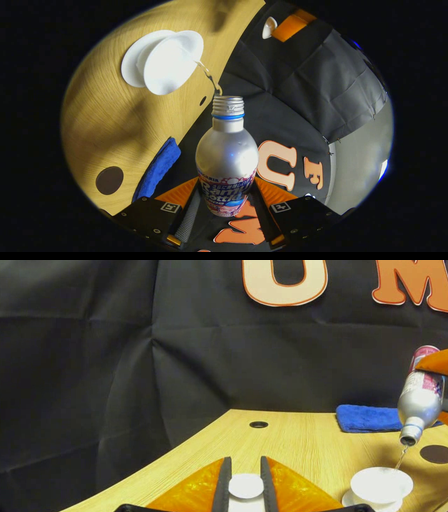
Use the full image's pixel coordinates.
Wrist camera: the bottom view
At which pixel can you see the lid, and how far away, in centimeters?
(246,486), 10.3 centimeters

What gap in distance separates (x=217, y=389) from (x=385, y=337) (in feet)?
2.053

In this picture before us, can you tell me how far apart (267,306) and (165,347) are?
40.0 centimetres

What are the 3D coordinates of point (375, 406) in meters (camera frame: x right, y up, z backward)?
(0.512, -0.087, -0.541)

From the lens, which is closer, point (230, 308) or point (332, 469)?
point (332, 469)

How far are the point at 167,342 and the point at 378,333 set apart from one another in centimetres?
72.8

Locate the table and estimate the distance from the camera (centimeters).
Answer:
[303, 442], 44.9 centimeters

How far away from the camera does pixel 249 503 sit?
0.091m

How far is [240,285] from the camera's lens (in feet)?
2.005

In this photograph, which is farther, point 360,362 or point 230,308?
point 230,308

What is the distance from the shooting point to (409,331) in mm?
403

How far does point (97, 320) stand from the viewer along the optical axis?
0.470 metres

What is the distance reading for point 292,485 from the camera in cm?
9.8

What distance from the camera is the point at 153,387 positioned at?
72.2 cm

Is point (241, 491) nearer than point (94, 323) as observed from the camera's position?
Yes

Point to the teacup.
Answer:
(381, 484)

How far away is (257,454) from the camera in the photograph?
0.405 m

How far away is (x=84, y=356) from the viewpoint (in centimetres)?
44.9

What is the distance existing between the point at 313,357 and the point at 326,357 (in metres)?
0.044

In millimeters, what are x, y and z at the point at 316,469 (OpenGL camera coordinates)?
(169, -183, -321)
